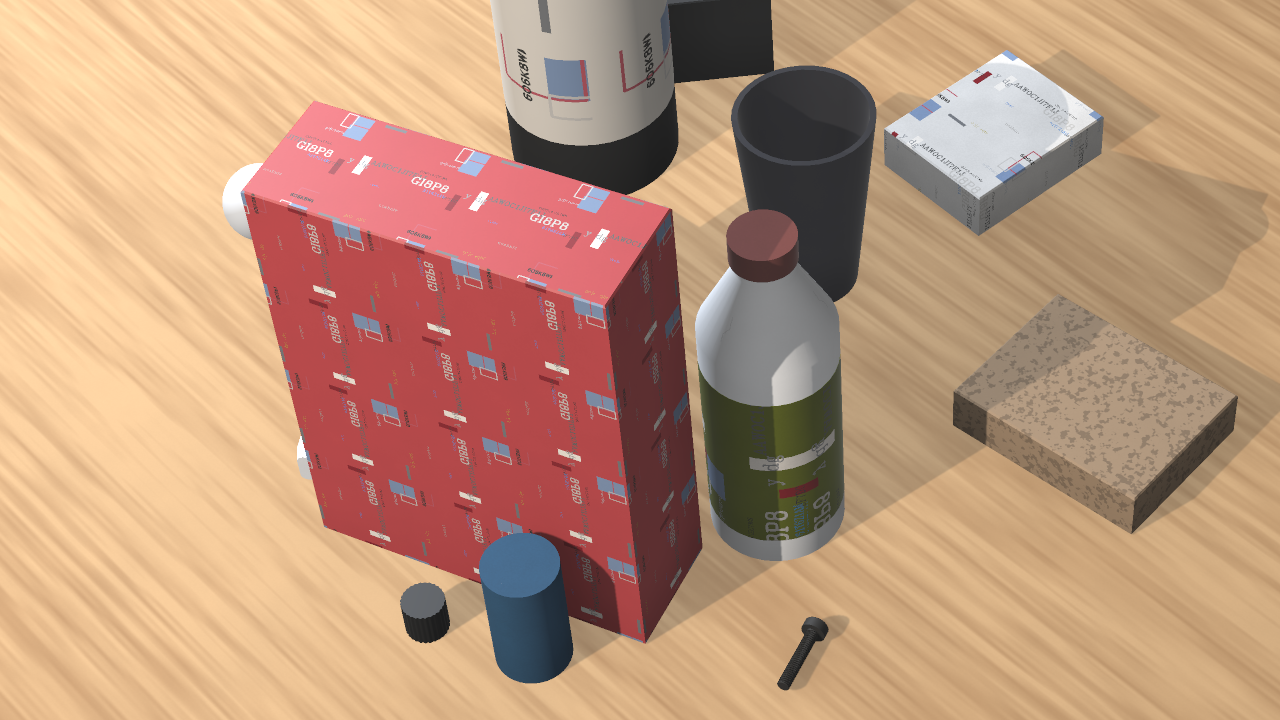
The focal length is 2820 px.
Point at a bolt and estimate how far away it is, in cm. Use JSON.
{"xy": [811, 635], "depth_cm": 124.9}
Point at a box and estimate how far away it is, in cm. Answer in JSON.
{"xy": [993, 142], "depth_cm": 142.0}
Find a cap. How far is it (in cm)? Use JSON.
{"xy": [425, 612], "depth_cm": 126.0}
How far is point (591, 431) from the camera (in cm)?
116.1
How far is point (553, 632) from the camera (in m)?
1.23
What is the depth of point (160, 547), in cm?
132.0
